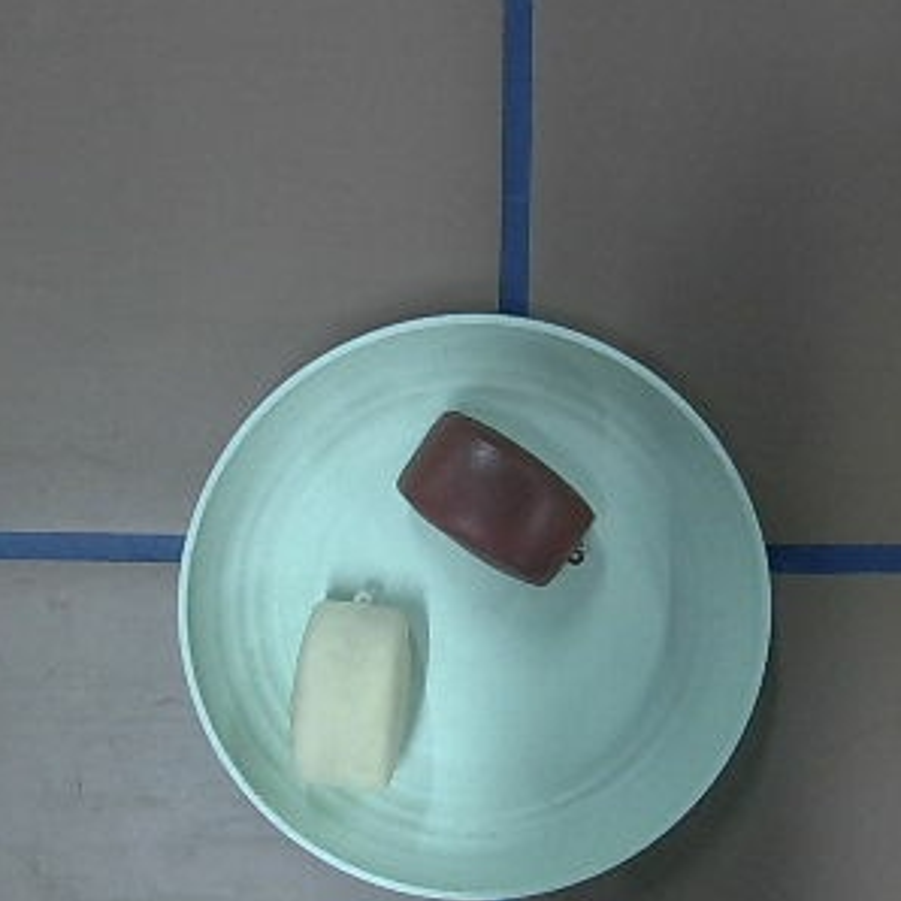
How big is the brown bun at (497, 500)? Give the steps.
Real span ≈ 6.4 cm
Opposite edges: (417, 447), (578, 555)
Apparent span = √((578 − 417)² + (555 − 447)²) = 194 px
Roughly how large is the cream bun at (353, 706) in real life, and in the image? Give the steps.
Real span ≈ 6.5 cm
Opposite edges: (353, 600), (353, 793)
Apparent span = 793 − 600 = 193 px
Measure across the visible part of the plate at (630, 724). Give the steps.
Real span ≈ 19.9 cm
Opposite edges: (179, 609), (769, 609)
Apparent span = 769 − 179 = 590 px
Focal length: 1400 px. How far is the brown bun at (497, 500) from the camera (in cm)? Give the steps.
Distance = focal length × real span ÷ apparent span = 1400 × 6.4 ÷ 194 = 46.2 cm
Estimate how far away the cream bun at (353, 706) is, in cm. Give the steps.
Distance = focal length × real span ÷ apparent span = 1400 × 6.5 ÷ 193 = 47.2 cm
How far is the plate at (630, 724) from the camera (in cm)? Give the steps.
Distance = focal length × real span ÷ apparent span = 1400 × 19.9 ÷ 590 = 47.2 cm
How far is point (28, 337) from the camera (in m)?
0.486
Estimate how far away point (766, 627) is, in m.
0.470
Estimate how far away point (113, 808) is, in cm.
50.7
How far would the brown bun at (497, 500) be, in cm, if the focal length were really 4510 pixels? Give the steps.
Distance = focal length × real span ÷ apparent span = 4510 × 6.4 ÷ 194 = 148.8 cm
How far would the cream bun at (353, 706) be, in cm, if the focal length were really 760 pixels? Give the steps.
Distance = focal length × real span ÷ apparent span = 760 × 6.5 ÷ 193 = 25.6 cm
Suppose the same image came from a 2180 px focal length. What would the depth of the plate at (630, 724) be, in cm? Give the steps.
Distance = focal length × real span ÷ apparent span = 2180 × 19.9 ÷ 590 = 73.5 cm
